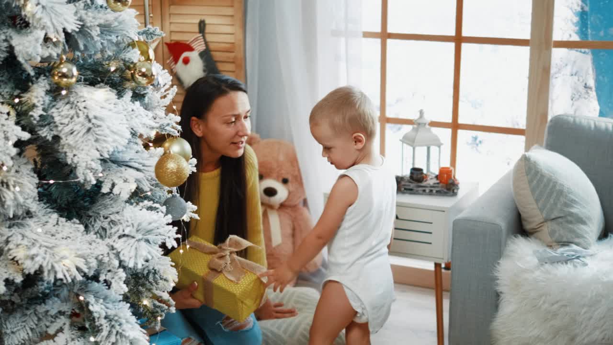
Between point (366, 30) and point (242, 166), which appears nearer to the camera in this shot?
point (242, 166)

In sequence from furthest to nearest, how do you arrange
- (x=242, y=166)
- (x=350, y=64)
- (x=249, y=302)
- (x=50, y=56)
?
1. (x=350, y=64)
2. (x=242, y=166)
3. (x=249, y=302)
4. (x=50, y=56)

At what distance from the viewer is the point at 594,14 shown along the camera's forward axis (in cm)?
261

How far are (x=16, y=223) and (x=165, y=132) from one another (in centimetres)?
34

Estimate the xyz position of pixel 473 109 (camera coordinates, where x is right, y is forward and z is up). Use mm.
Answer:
(767, 2928, 291)

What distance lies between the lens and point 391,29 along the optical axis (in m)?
2.98

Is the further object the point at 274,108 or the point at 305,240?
the point at 274,108

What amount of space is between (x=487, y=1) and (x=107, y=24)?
2081mm

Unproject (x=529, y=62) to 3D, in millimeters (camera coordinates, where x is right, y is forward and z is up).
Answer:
(949, 2721, 470)

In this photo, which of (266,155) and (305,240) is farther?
(266,155)

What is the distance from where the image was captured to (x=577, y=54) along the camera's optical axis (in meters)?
2.65

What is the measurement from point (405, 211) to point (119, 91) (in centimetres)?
145

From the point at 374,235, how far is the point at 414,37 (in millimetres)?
1428

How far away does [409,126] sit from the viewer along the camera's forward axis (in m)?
3.05

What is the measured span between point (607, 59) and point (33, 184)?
2340 millimetres

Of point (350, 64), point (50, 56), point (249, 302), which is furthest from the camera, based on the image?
point (350, 64)

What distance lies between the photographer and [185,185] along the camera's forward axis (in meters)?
2.04

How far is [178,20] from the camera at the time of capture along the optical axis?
10.3 ft

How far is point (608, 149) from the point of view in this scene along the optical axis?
2.28 meters

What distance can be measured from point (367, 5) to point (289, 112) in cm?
62

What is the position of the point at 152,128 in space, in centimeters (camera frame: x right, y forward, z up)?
(-31, 127, 9)

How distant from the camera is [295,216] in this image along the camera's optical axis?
2957 mm

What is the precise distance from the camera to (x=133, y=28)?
1186mm
